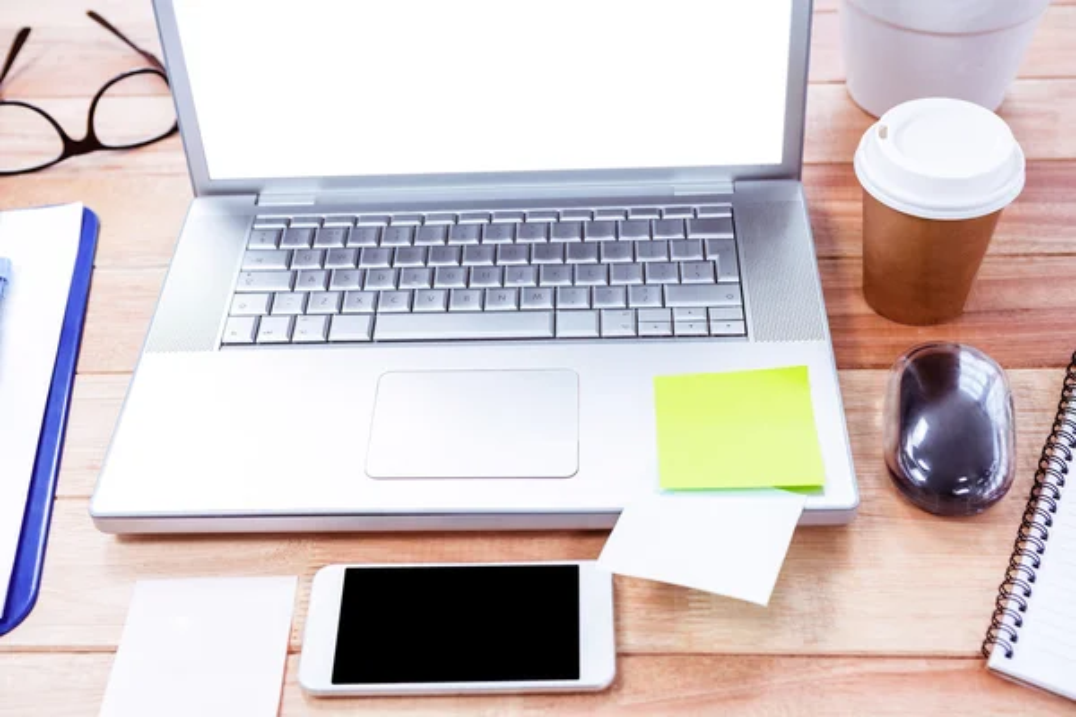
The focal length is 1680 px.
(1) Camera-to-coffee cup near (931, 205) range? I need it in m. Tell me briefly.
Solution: It's roughly 0.814 metres from the lens.
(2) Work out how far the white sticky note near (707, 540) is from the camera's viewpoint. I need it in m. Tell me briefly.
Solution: About 0.775 metres from the camera.
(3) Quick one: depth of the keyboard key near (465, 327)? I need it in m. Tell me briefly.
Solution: 0.863 metres from the camera.
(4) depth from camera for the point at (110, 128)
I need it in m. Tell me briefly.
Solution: 1.051 metres from the camera.
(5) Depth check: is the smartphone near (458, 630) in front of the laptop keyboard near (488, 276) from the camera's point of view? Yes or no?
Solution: yes
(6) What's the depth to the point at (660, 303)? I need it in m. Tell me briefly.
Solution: It's about 0.864 metres away.
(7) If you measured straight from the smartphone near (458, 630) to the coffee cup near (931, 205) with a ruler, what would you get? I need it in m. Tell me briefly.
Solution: Close to 0.305 metres.
